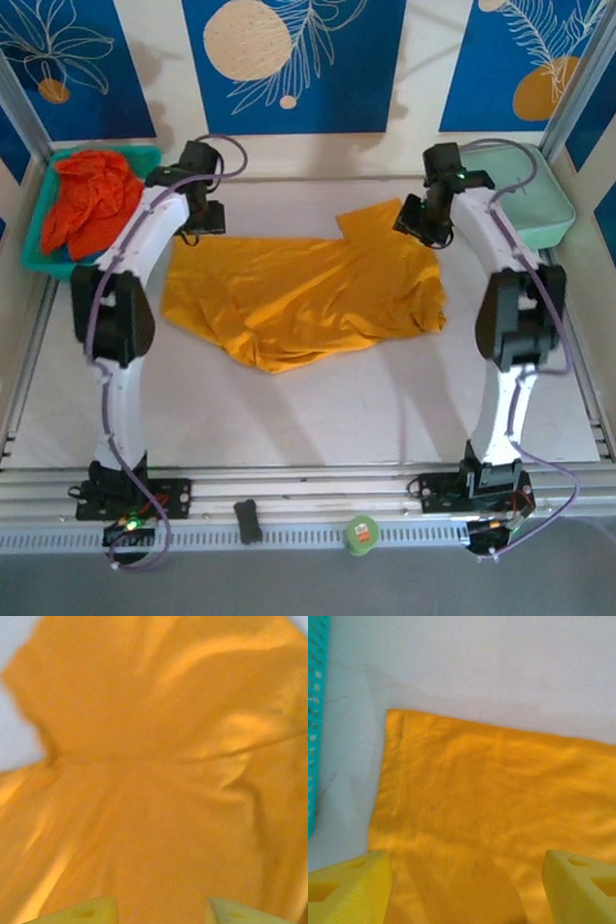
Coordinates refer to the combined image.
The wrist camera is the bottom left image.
How much reach is still needed along the approach axis to get level with the sleeve located at [159, 789]? Give it in cm. Roughly is fine.
13 cm
